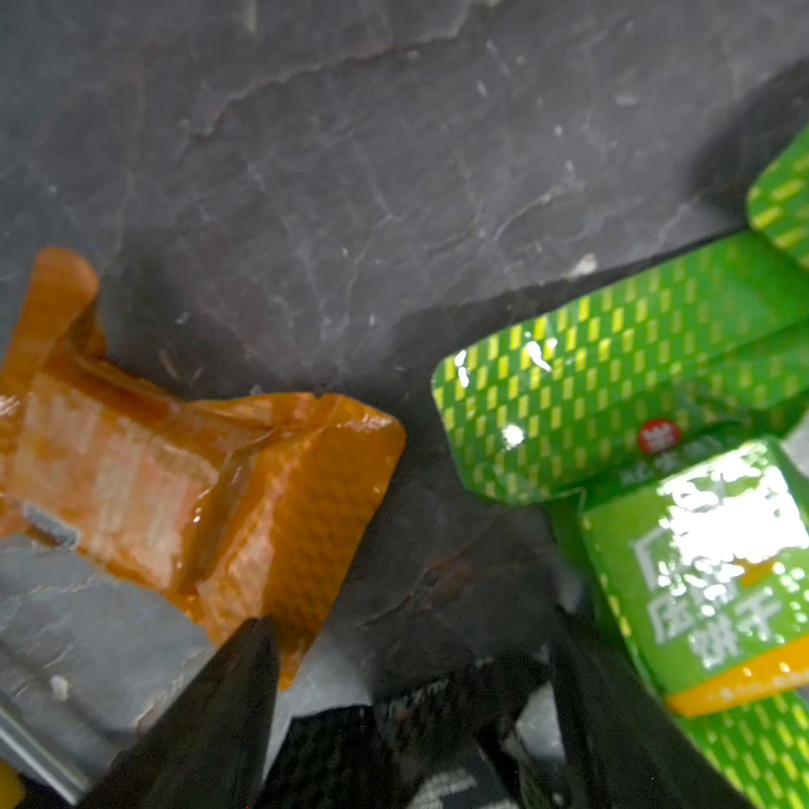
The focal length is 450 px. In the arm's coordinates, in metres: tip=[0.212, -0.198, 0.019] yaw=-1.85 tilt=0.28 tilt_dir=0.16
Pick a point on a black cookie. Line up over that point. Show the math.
Black cookie: at (418, 741)
Spot straight below the gripper: (411, 613)
Gap right in the image ≈ 0.003 m
Gap up in the image ≈ -0.021 m
Image right, in the arm's axes = (cos(yaw), sin(yaw)) = (cos(-1.85), sin(-1.85)) = (-0.276, -0.961)
Image up, in the arm's axes = (-sin(yaw), cos(yaw)) = (0.961, -0.276)
Move = gap right × image right + gap up × image up = 0.003 × (-0.276, -0.961) + (-0.021) × (0.961, -0.276) = (-0.021, 0.003) m
Target = tip + move = (0.212, -0.198) + (-0.021, 0.003) = (0.191, -0.195) m
Distance to move = √((-0.021)² + 0.003²) = 0.021 m
Already lined up (within 0.02 m)? 0.021 ≥ 0.02, so no
